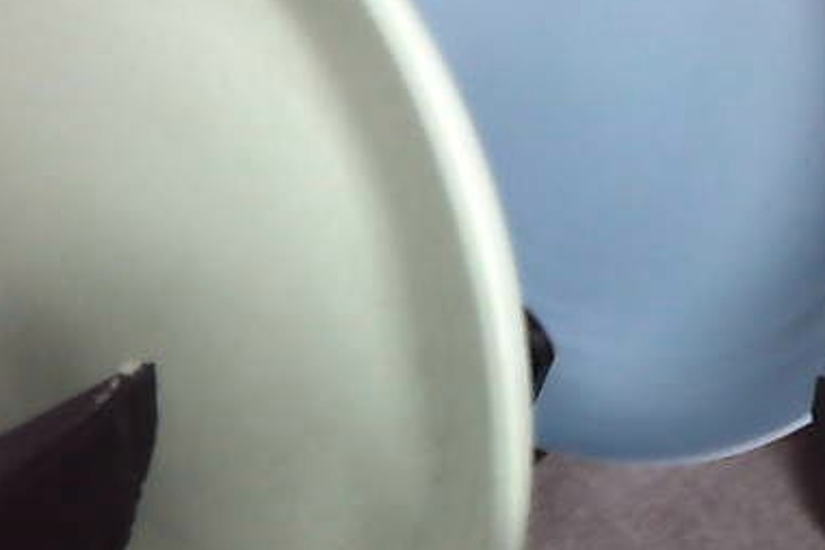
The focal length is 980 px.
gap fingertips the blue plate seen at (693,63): 12.0 centimetres
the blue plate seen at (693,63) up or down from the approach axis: Up
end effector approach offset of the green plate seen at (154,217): 6.6 centimetres
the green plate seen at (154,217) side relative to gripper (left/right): Left
